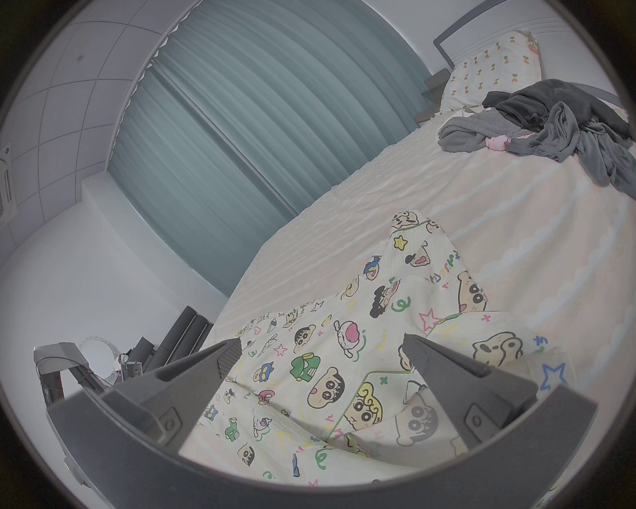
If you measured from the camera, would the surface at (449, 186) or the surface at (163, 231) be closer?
surface at (449, 186)

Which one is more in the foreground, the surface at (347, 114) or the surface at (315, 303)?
surface at (315, 303)

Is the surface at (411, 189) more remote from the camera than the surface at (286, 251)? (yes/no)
no

